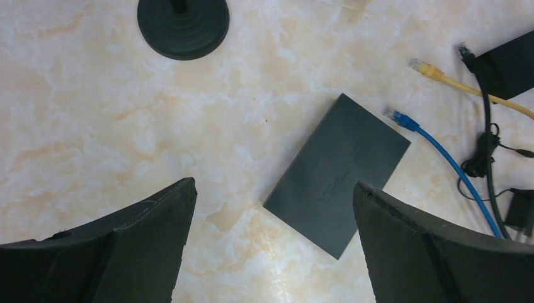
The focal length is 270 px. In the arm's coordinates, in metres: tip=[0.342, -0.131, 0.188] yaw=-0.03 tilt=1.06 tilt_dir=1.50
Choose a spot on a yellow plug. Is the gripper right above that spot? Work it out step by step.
Yellow plug: at (429, 71)
Going straight down, the gripper lands at: (260, 195)
Offset right in the picture: about 0.215 m
Offset up in the picture: about 0.157 m
Picture right, in the arm's axes = (cos(yaw), sin(yaw)) = (cos(-0.03), sin(-0.03)) = (1.000, -0.030)
Picture up, in the arm's axes = (-sin(yaw), cos(yaw)) = (0.030, 1.000)
Move = offset right * picture right + offset up * picture up = 0.215 * (1.000, -0.030) + 0.157 * (0.030, 1.000) = (0.220, 0.151) m
Goal = tip + move = (0.342, -0.131) + (0.220, 0.151) = (0.562, 0.020) m
Length of the move = sqrt(0.220^2 + 0.151^2) = 0.267 m
Lined up (within 0.02 m)? 0.267 >= 0.02, so no
